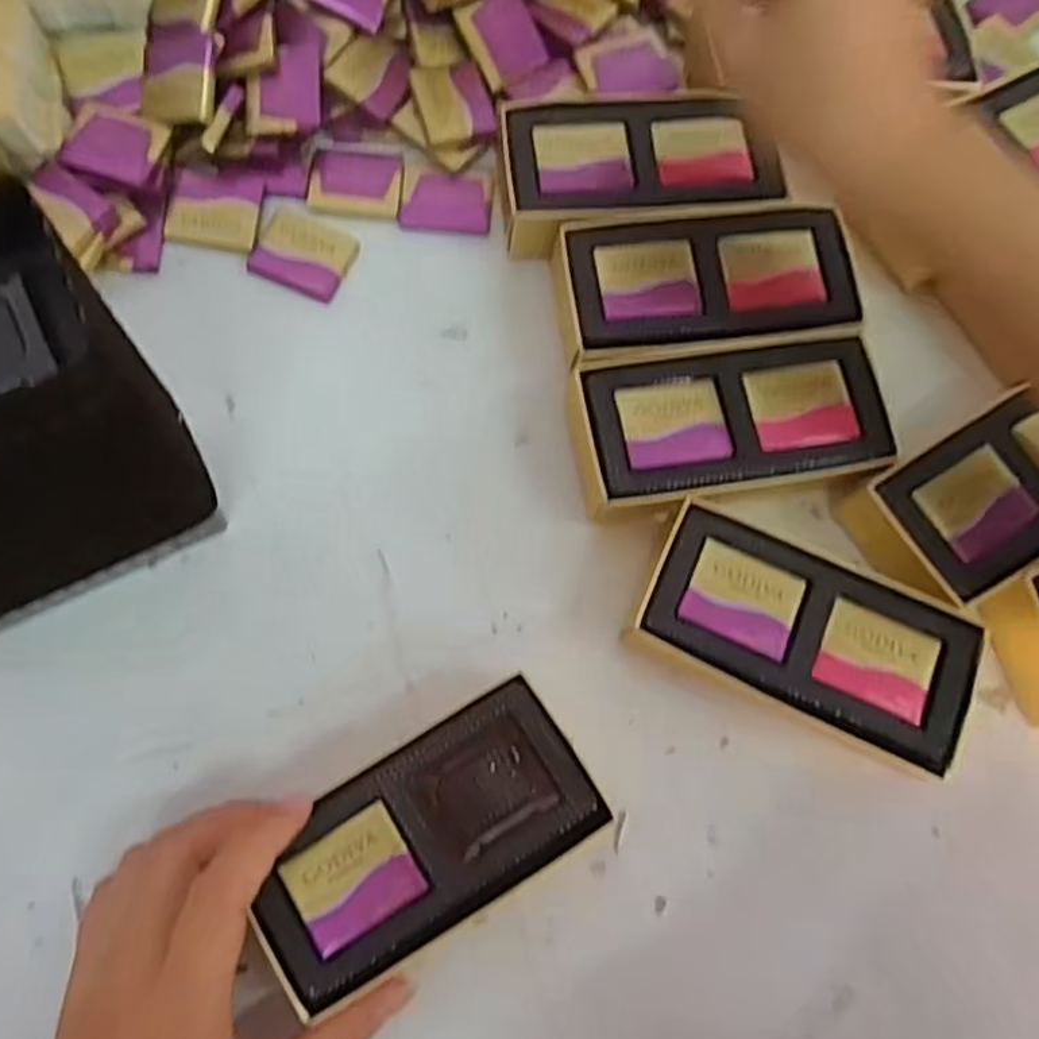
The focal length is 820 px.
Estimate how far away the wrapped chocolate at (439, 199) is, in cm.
36.2
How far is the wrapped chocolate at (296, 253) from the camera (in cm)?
35.0
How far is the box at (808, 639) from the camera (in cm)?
29.8
